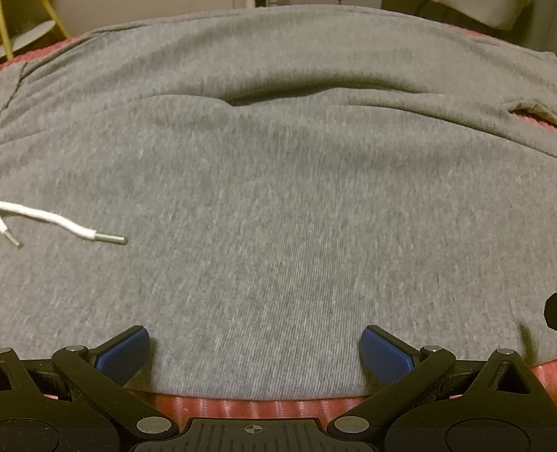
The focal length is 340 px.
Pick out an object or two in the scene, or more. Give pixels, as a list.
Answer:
- white drawstring (26, 213)

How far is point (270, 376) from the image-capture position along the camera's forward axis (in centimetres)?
15.7

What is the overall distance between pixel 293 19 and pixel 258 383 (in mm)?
460

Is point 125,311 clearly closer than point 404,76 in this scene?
Yes

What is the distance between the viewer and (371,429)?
0.060m

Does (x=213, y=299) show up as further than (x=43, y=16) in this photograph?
No

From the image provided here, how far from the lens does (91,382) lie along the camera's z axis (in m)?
0.069

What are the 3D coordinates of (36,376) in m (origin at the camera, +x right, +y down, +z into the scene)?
(-0.069, 0.042, 0.071)

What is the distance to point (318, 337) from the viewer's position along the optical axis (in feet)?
0.560

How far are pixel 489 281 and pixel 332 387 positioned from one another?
131mm

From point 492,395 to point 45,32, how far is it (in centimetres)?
196.3

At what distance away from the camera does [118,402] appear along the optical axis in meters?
0.064

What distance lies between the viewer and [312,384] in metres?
0.155

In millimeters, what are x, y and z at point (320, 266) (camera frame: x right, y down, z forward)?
(25, 23, 197)

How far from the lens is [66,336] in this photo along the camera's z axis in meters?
0.158

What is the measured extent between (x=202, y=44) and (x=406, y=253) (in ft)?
1.103

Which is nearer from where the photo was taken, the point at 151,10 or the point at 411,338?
the point at 411,338

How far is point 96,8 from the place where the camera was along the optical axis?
1340 mm
